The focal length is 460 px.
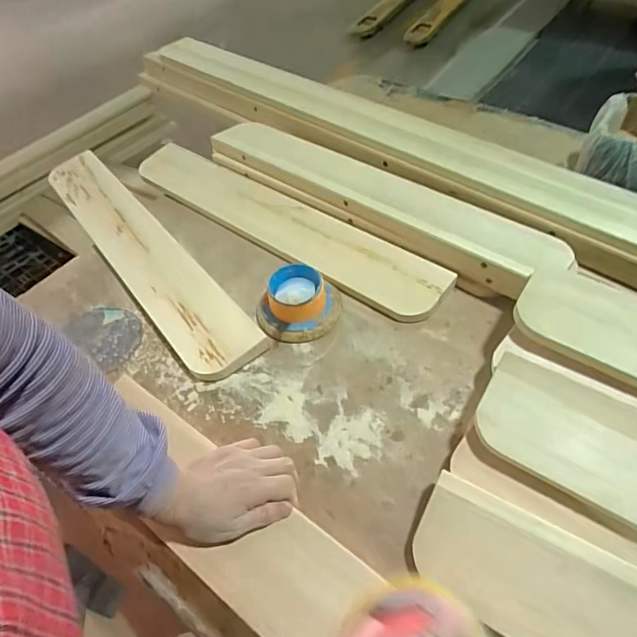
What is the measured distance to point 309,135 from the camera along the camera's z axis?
821 millimetres

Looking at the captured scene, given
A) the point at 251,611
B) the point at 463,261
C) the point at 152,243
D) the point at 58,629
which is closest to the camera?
the point at 58,629

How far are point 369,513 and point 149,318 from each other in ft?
1.266

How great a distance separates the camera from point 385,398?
53.7cm

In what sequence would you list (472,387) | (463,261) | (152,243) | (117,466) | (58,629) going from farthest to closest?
(152,243), (463,261), (472,387), (117,466), (58,629)

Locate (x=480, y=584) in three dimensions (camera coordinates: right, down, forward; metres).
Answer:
(0.138, 0.228, 0.392)

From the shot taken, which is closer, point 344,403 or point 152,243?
point 344,403

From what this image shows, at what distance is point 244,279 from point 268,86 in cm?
44.5

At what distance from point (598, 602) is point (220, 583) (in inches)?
12.55

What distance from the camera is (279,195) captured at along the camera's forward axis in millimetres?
747

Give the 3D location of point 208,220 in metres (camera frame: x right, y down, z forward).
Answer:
(-0.181, -0.161, 0.755)

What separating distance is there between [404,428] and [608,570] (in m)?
0.215

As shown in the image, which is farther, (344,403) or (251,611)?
(344,403)

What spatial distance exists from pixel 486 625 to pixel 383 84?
101.2 cm

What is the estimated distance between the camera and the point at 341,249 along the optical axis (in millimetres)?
670

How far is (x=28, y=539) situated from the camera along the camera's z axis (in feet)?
0.595

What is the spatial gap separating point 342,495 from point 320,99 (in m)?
0.703

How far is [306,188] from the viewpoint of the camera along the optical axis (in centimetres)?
72.3

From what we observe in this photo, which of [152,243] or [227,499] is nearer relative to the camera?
[227,499]

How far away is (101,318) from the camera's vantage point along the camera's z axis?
0.643 m

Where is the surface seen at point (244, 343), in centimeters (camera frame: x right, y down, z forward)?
(-9.1, 3.1, 56.1)

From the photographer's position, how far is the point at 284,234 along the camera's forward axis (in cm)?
70.4

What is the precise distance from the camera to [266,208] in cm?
74.1
